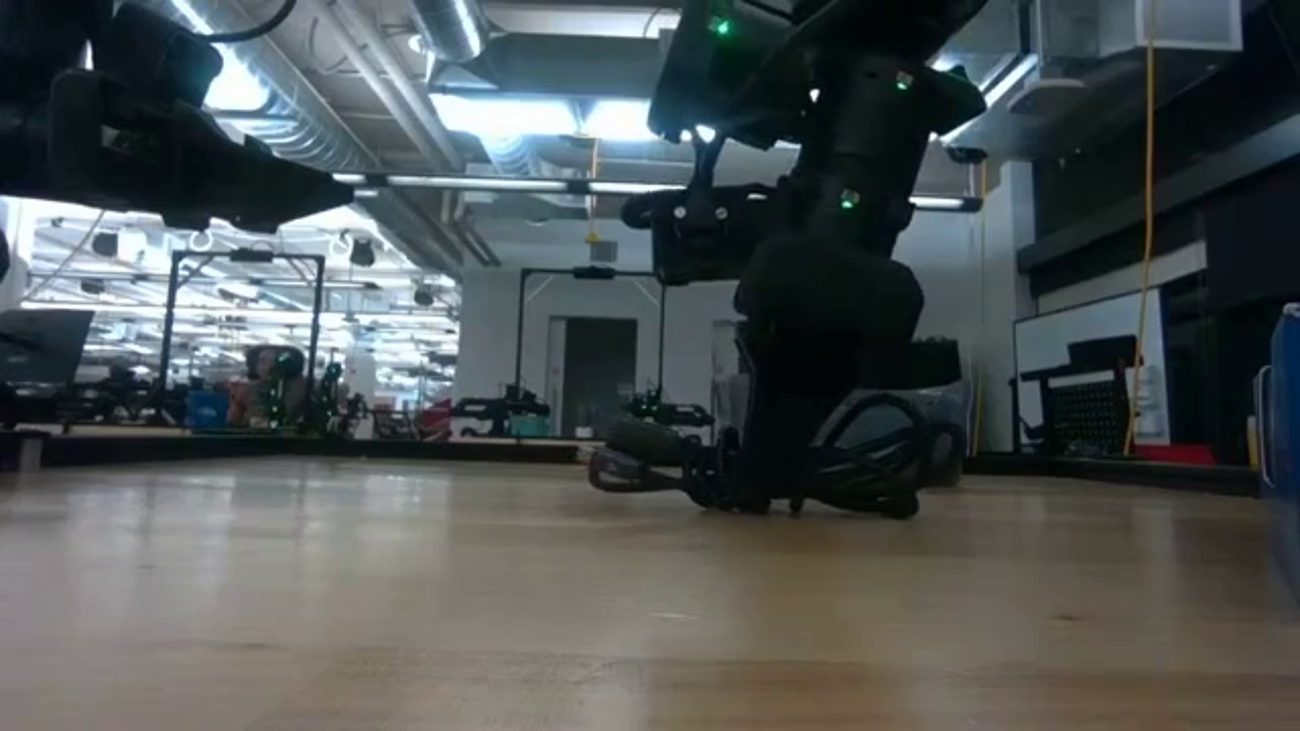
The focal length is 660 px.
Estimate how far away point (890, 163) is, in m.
0.29
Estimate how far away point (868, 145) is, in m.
0.29
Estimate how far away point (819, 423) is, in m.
0.29
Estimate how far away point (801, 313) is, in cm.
22.8
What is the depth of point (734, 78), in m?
0.29
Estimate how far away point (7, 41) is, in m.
0.36
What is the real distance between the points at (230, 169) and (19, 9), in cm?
14.2
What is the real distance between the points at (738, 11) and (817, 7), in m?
0.04
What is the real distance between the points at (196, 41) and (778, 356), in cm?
39.0
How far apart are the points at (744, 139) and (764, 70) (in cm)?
3.3
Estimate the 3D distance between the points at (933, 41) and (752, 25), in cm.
9.1
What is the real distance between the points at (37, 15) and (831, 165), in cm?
43.9
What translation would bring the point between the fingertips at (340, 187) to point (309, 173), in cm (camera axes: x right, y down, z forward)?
-0.7, -0.2, -2.2
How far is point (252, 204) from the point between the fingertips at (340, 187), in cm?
4.9
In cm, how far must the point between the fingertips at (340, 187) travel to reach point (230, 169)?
5.6
